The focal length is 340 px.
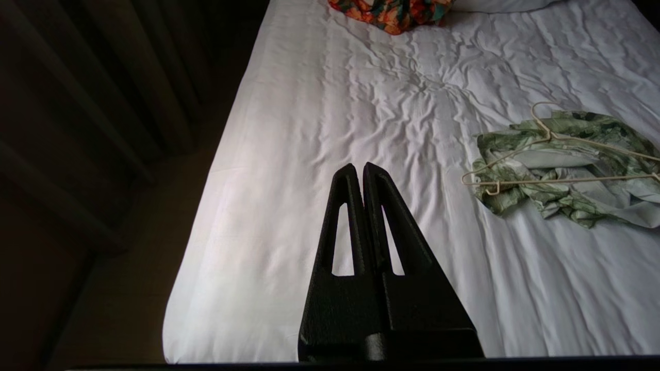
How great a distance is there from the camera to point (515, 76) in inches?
33.59

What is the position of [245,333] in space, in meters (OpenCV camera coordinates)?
(-0.130, 0.224, 0.506)

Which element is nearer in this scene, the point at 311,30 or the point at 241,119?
the point at 241,119

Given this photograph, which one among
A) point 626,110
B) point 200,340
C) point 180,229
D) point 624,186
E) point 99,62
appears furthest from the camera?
point 180,229

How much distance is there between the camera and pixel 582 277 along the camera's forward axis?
1.783 feet

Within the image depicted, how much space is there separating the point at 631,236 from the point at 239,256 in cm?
69.5

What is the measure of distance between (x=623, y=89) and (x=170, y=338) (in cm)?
112.1

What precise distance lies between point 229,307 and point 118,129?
923 mm

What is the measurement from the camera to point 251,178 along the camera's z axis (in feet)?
2.221

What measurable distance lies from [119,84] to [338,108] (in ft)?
2.573

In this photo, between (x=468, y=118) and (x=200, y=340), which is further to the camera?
(x=468, y=118)

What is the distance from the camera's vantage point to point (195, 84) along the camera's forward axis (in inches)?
63.50

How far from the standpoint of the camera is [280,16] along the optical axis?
1.056m

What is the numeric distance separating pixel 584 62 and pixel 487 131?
400mm

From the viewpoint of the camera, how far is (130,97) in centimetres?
114.2

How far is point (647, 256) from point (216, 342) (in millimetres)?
727

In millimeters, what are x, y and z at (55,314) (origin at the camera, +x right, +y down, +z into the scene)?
(-928, 428, 1110)

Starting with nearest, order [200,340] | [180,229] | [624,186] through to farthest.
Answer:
[200,340] → [624,186] → [180,229]

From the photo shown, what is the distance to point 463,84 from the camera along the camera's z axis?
847 millimetres

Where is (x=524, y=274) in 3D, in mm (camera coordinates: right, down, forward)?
(327, 145, 549)

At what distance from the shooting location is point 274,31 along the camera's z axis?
1005 mm

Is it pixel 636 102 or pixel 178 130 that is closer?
pixel 636 102

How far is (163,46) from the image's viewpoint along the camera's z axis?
122.9 cm
